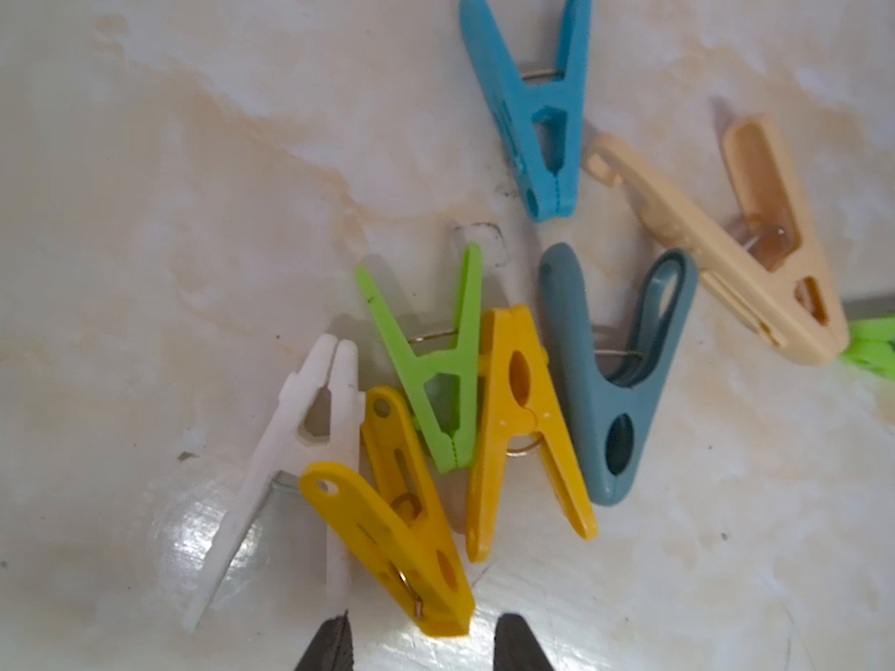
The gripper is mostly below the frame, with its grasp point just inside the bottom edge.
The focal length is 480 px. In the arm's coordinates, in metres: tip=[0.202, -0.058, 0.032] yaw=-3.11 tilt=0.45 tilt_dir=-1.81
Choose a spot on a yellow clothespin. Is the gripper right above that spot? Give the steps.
Yellow clothespin: pixel (394, 532)
Where the gripper would land: (407, 622)
Gap right in the image: about -0.003 m
Gap up in the image: about 0.023 m
Image right, in the arm's axes = (cos(yaw), sin(yaw)) = (cos(-3.11), sin(-3.11)) = (-1.000, -0.032)
Image up, in the arm's axes = (-sin(yaw), cos(yaw)) = (0.032, -1.000)
Move = gap right * image right + gap up * image up = -0.003 * (-1.000, -0.032) + 0.023 * (0.032, -1.000) = (0.004, -0.023) m
Goal = tip + move = (0.202, -0.058) + (0.004, -0.023) = (0.206, -0.081) m
Distance to move = sqrt(0.004^2 + (-0.023)^2) = 0.023 m
Lined up (within 0.02 m)? 0.023 >= 0.02, so no
